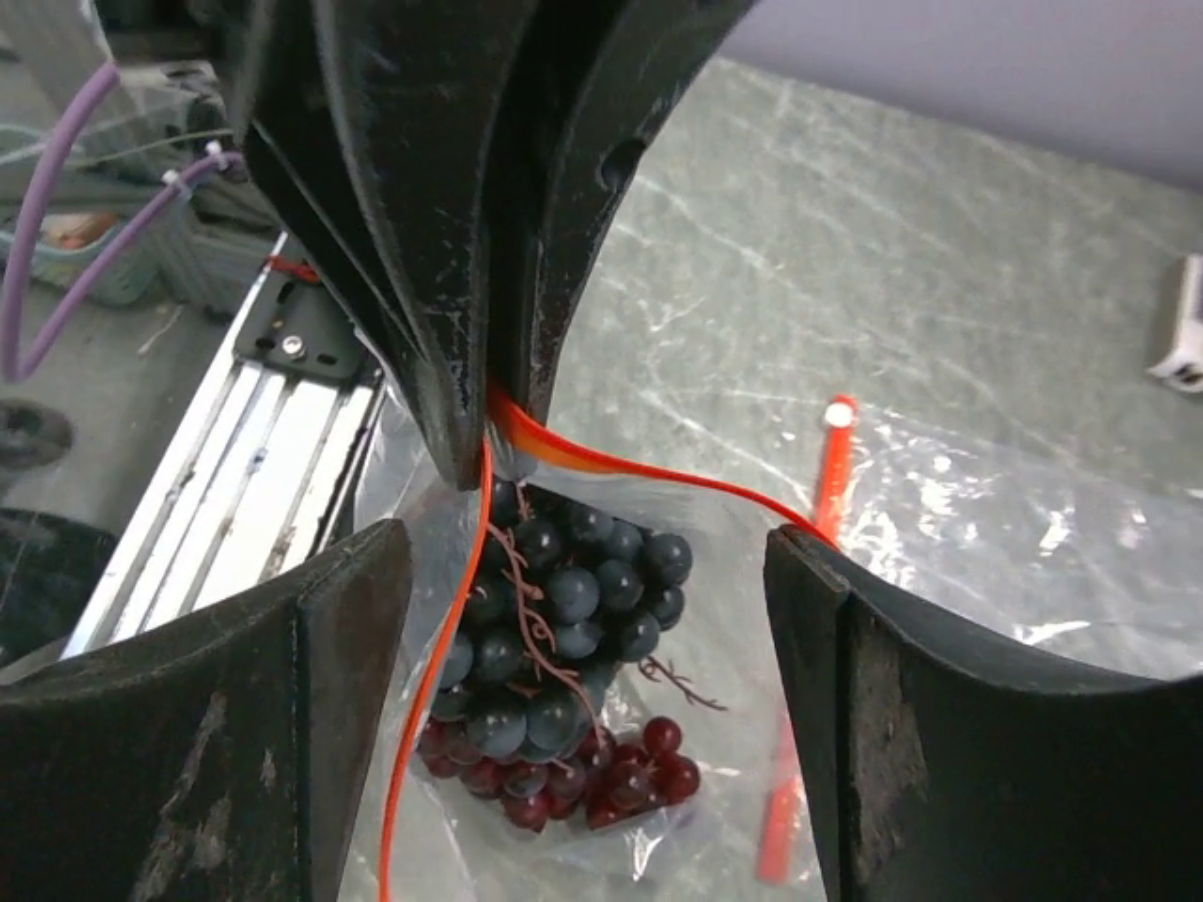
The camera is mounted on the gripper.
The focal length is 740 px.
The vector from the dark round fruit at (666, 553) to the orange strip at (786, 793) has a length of 18.1 centimetres.
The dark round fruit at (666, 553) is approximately 1.9 centimetres in width.
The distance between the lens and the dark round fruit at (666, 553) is 26.2 centimetres.
